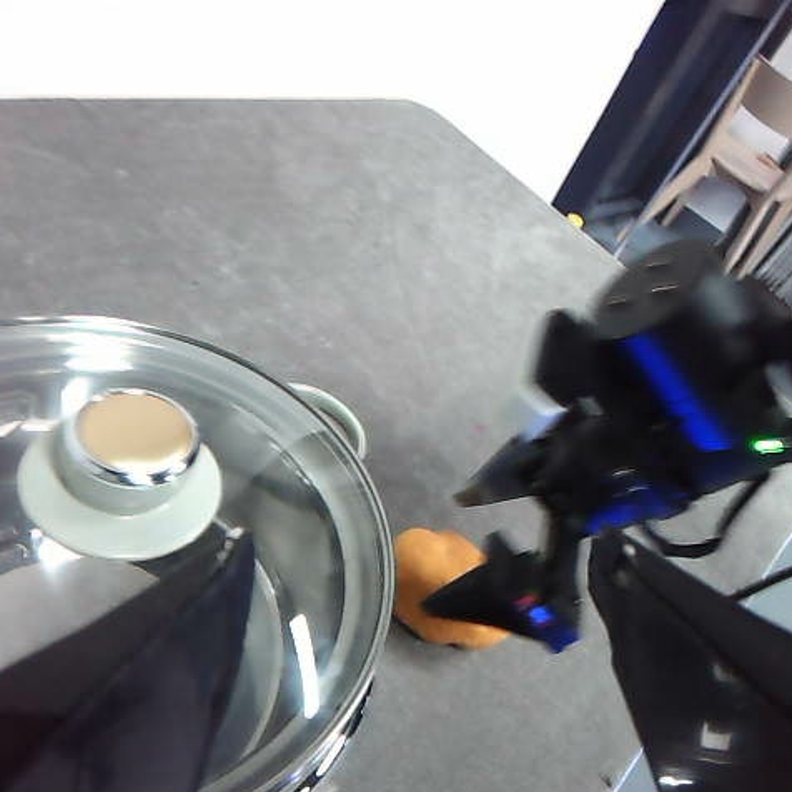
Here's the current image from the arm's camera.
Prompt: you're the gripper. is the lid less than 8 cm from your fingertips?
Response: No.

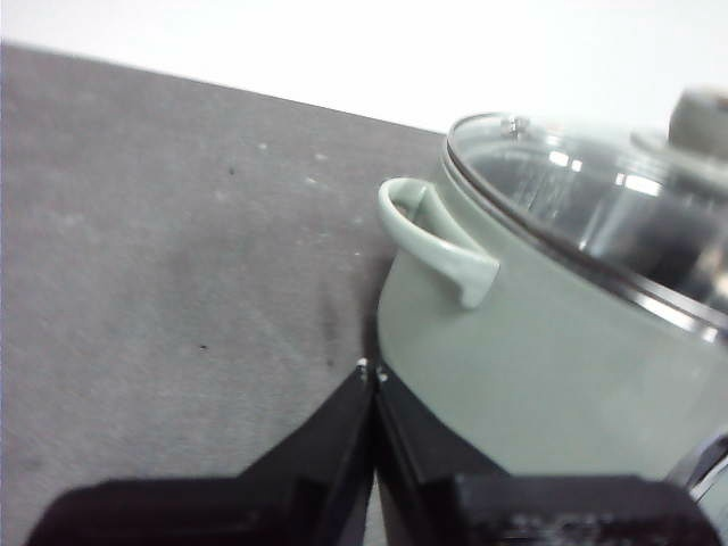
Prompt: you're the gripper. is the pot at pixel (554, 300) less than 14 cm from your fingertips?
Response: Yes.

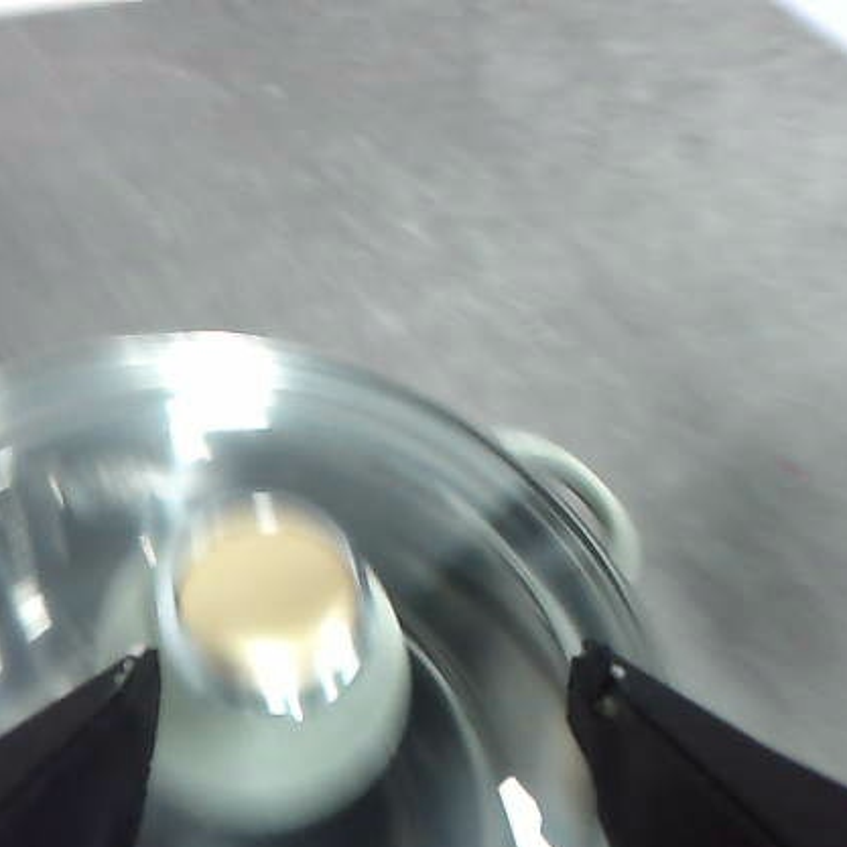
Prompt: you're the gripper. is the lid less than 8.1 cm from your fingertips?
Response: No.

